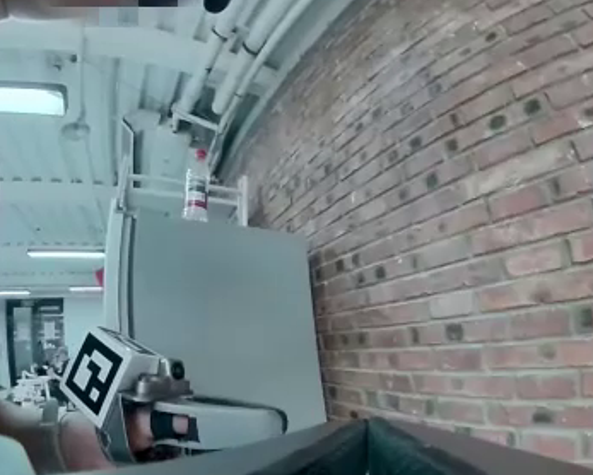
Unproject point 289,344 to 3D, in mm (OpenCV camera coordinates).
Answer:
(-29, 308, 722)

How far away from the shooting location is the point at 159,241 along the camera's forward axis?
64.2 centimetres

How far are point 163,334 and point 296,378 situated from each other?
1.252 feet

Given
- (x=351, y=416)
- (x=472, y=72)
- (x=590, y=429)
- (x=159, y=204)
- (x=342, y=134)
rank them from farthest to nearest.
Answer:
(x=159, y=204) > (x=342, y=134) > (x=351, y=416) > (x=472, y=72) > (x=590, y=429)

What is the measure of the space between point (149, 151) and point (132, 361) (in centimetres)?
238.2

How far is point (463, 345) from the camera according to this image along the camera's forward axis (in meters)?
0.424

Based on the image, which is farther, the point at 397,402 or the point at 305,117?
the point at 305,117

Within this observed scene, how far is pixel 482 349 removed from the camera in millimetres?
388

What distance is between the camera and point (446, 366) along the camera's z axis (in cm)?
44.8

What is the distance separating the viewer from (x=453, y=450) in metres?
0.054

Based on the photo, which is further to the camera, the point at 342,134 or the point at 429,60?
the point at 342,134

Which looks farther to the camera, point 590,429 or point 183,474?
point 590,429

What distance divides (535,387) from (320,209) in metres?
0.839

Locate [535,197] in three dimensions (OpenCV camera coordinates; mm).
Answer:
(425, -99, 352)

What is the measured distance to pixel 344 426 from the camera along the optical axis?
0.084 m

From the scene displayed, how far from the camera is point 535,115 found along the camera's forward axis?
365 mm

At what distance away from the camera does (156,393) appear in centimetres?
18.1

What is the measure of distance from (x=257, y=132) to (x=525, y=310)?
5.710ft

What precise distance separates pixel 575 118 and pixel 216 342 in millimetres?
919

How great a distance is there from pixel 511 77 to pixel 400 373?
0.755 m

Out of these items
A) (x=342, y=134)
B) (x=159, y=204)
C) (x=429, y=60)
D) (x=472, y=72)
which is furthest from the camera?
(x=159, y=204)

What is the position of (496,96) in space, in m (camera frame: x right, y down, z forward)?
(0.405, -0.337, 0.442)

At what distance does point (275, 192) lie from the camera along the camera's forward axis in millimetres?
1322
